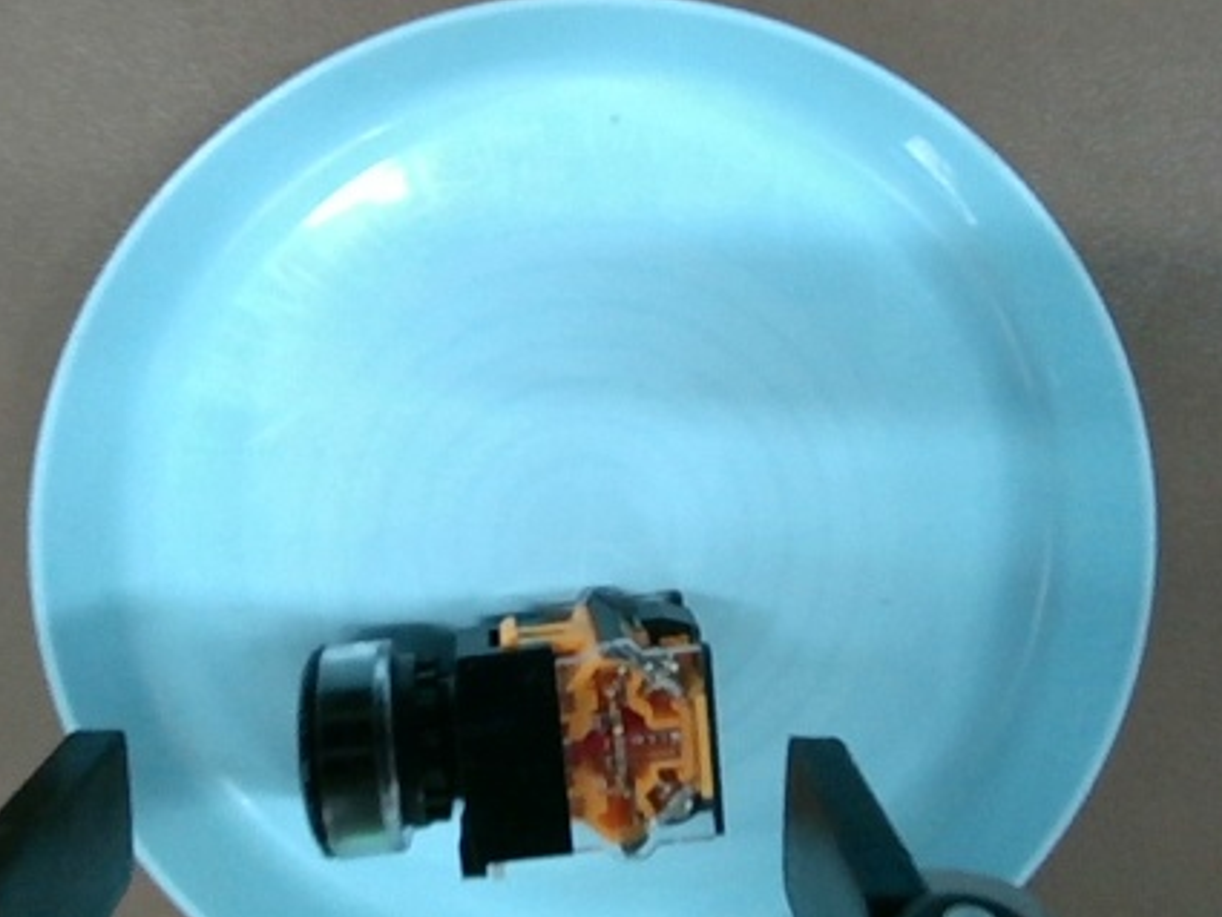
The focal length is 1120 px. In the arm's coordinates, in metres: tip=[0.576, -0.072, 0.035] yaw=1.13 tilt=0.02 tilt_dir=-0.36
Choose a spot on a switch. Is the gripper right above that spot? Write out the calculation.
Switch: at (510, 745)
Going straight down, the gripper lands at: (462, 752)
Offset right in the picture ≈ 0.007 m
Offset up in the picture ≈ 0.001 m
Picture right, in the arm's axes = (cos(yaw), sin(yaw)) = (cos(1.13), sin(1.13)) = (0.427, 0.904)
Picture up, in the arm's axes = (-sin(yaw), cos(yaw)) = (-0.904, 0.427)
Move = offset right × picture right + offset up × picture up = 0.007 × (0.427, 0.904) + 0.001 × (-0.904, 0.427) = (0.002, 0.007) m
Target = tip + move = (0.576, -0.072) + (0.002, 0.007) = (0.578, -0.065) m
Length of the move = √(0.002² + 0.007²) = 0.007 m
Lined up (within 0.02 m)? 0.007 < 0.02, so yes
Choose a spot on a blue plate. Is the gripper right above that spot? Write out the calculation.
Blue plate: at (608, 251)
Going straight down, the gripper lands at: (462, 752)
Offset right in the picture ≈ 0.026 m
Offset up in the picture ≈ 0.080 m
Picture right, in the arm's axes = (cos(yaw), sin(yaw)) = (cos(1.13), sin(1.13)) = (0.427, 0.904)
Picture up, in the arm's axes = (-sin(yaw), cos(yaw)) = (-0.904, 0.427)
Move = offset right × picture right + offset up × picture up = 0.026 × (0.427, 0.904) + 0.080 × (-0.904, 0.427) = (-0.061, 0.058) m
Target = tip + move = (0.576, -0.072) + (-0.061, 0.058) = (0.515, -0.014) m
Length of the move = √((-0.061)² + 0.058²) = 0.084 m
Lined up (within 0.02 m)? 0.084 ≥ 0.02, so no
